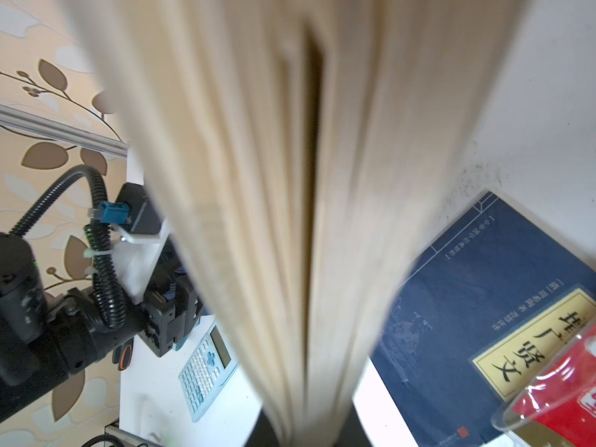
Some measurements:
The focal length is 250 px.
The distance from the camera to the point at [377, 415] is 10.1 inches.
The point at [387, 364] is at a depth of 10.1 inches.
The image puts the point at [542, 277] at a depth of 7.6 inches.
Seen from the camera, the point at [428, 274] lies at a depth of 9.6 inches.
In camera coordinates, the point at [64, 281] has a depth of 26.7 inches.
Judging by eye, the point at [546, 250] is 7.6 inches from the camera.
